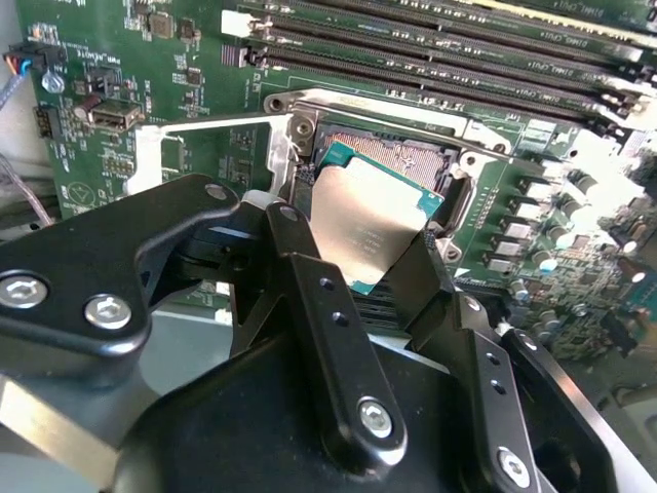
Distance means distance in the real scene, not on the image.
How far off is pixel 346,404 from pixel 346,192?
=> 9.1 cm
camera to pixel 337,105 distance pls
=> 15.9 cm
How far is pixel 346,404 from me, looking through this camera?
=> 6.1 cm
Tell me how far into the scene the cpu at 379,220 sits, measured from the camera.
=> 14.7 cm
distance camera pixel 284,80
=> 15.6 cm
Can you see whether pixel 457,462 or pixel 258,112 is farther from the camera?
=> pixel 258,112
